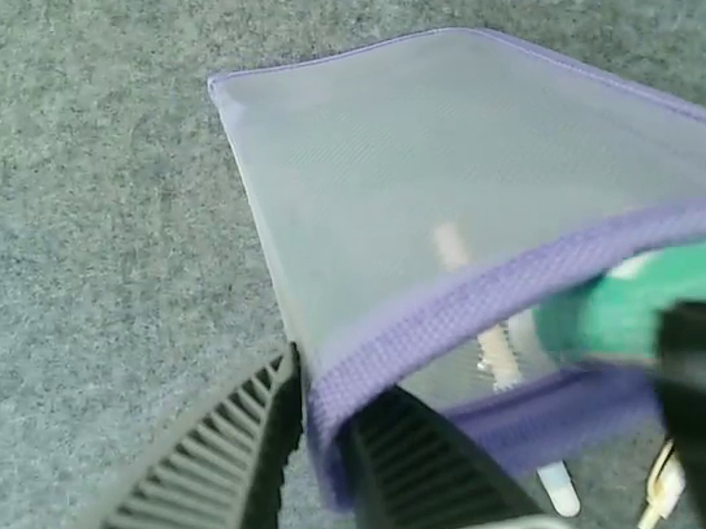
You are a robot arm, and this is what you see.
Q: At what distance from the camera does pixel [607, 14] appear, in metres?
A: 0.285
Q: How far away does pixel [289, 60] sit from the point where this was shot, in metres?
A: 0.282
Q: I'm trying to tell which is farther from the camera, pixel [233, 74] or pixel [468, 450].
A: pixel [233, 74]
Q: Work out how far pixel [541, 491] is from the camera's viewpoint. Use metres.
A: 0.270
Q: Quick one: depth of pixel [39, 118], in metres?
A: 0.279
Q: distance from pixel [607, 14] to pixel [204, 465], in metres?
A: 0.285
